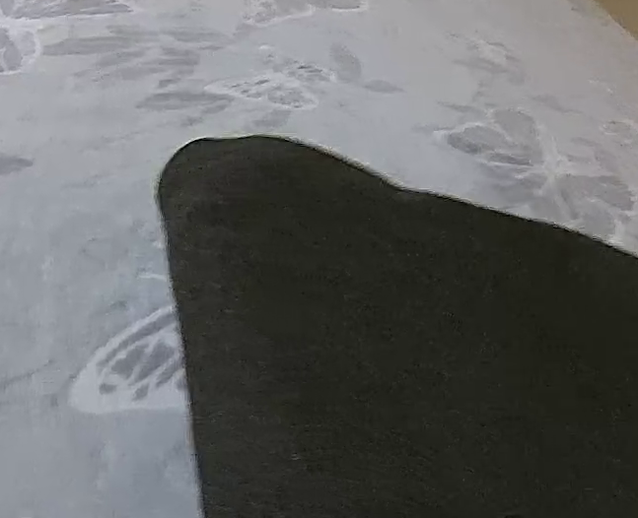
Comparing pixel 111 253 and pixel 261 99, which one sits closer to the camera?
pixel 111 253

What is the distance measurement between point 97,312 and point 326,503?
0.332 feet

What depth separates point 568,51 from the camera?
56.2cm

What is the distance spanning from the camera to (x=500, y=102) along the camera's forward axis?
40.2cm

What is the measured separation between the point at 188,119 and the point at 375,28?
8.33 inches

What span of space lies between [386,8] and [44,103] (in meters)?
0.306

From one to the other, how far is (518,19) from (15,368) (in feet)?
1.921

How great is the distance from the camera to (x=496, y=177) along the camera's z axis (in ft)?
1.068

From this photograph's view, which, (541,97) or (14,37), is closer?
(14,37)

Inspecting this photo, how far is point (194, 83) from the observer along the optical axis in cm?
31.2

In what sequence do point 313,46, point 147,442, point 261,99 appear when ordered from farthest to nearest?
point 313,46 → point 261,99 → point 147,442

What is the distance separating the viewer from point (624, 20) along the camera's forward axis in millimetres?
2050

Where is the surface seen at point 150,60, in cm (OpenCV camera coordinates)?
(-9.0, -11.3, 32.1)

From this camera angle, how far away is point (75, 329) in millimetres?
185

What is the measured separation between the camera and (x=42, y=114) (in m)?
0.263

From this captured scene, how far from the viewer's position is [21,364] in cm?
17.1

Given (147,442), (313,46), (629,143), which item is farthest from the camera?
(629,143)

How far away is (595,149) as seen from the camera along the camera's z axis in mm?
402

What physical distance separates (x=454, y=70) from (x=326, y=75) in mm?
114

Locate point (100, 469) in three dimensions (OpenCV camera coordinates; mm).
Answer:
(-61, 57, 155)

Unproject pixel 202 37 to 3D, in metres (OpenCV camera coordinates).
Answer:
(-0.068, -0.138, 0.356)

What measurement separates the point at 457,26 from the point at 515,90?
10.4 cm

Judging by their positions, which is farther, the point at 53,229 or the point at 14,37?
the point at 14,37
